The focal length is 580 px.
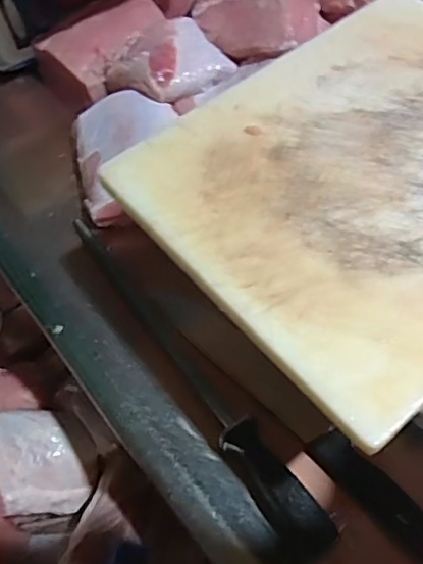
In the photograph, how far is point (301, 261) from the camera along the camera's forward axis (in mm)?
413

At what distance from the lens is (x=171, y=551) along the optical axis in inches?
24.06

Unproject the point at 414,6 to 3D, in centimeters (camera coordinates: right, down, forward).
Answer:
(20.6, -27.9, 55.9)

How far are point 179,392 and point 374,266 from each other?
235mm

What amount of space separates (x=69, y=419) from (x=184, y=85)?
418mm

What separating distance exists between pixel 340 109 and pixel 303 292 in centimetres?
19.1

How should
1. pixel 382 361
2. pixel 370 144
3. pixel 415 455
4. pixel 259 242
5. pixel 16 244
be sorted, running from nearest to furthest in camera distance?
pixel 382 361, pixel 259 242, pixel 370 144, pixel 415 455, pixel 16 244

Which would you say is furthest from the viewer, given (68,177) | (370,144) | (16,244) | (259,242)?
(68,177)

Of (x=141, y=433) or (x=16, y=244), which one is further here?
(x=16, y=244)

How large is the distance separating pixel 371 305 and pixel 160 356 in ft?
0.808

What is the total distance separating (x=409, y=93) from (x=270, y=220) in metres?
0.192

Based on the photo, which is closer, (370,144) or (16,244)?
(370,144)

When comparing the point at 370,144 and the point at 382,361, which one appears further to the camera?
the point at 370,144

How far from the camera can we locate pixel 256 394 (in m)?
0.549

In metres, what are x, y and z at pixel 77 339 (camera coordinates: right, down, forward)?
(-0.126, 0.053, 0.563)

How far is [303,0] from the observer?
0.705 m

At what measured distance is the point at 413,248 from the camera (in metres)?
0.415

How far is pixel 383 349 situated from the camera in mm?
375

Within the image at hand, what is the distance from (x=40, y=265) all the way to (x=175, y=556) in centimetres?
33.3

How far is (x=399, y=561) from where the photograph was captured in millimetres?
469

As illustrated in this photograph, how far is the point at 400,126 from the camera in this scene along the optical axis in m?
0.481

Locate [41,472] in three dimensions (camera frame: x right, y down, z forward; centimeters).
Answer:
(-18.3, 20.6, 65.0)

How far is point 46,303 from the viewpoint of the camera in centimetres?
58.8
